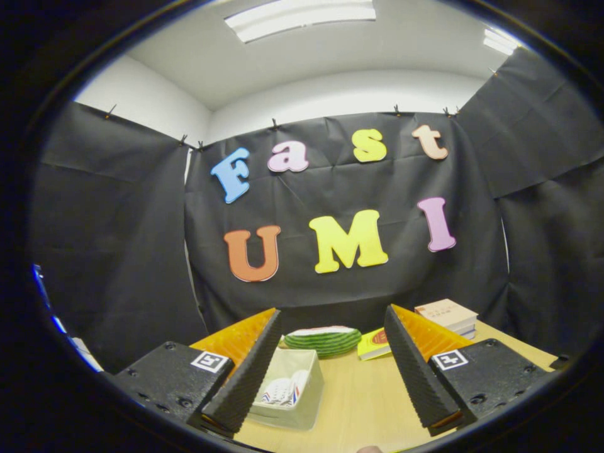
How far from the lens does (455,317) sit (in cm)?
48.3

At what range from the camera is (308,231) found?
3.359 ft

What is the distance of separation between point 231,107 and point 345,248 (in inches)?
72.17

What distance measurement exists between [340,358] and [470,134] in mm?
1591

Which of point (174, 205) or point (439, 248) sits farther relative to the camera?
point (174, 205)

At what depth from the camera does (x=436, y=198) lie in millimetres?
909

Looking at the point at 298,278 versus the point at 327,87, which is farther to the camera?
the point at 327,87

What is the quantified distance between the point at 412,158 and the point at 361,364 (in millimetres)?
1196

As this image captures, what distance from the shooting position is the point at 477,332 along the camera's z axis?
0.43 meters

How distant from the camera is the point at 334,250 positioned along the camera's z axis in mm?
977

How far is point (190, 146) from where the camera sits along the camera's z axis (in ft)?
3.98

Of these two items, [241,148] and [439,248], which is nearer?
[439,248]

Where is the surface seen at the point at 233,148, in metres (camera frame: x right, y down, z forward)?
(-0.499, -0.613, 1.262)

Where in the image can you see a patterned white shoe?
(282, 390)

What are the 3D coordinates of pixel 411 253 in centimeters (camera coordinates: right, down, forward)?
(53.2, 15.5, 88.1)

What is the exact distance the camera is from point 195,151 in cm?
129.4

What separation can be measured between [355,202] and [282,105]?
1.17 meters

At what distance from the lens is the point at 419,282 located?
848 mm
